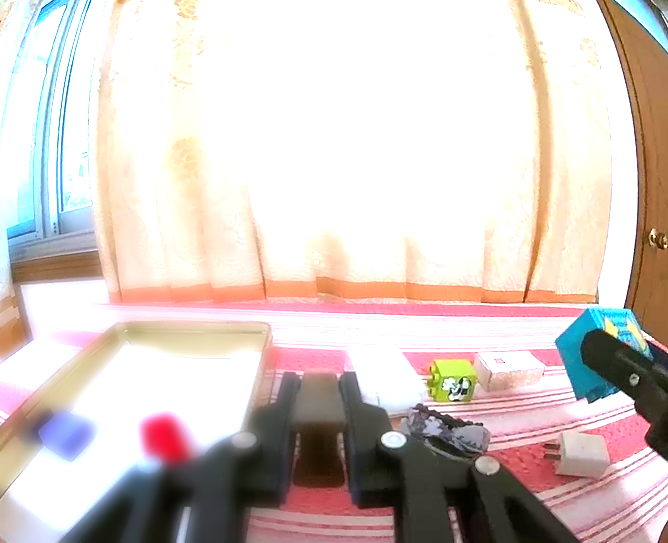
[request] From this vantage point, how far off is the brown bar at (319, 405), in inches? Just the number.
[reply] 3.5
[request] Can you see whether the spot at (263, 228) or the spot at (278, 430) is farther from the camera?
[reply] spot at (263, 228)
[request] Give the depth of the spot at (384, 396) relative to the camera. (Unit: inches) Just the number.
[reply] 8.6
